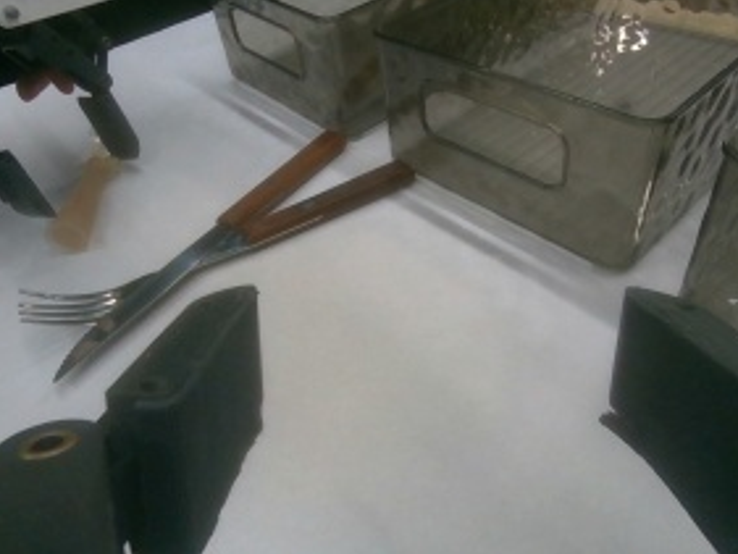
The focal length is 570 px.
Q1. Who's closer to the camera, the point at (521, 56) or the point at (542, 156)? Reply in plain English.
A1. I'd say the point at (542, 156).

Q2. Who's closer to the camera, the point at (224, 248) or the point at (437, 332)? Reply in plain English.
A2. I'd say the point at (437, 332).

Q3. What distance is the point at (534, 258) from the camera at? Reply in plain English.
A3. About 26.5 centimeters.

